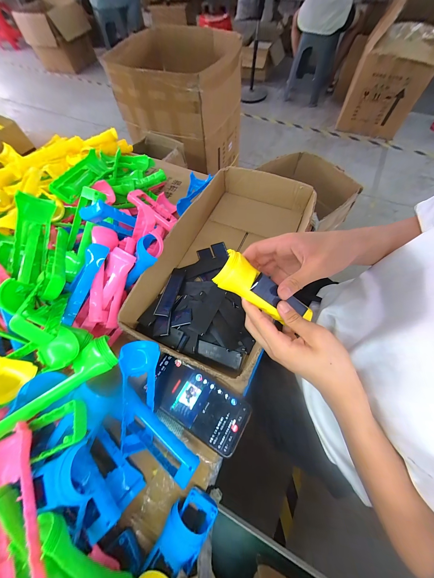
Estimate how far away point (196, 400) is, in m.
0.315
